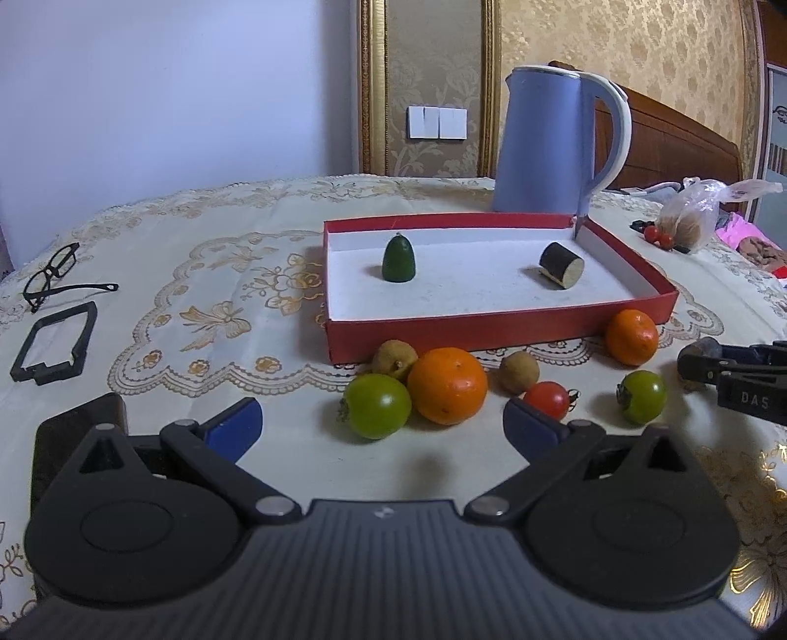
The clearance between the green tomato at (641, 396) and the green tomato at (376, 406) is 5.1 inches.
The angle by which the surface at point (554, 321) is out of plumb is 6°.
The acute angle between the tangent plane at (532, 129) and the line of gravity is 6°.
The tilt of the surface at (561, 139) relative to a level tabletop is 84°.
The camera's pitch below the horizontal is 35°.
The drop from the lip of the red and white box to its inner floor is 1.2 inches.
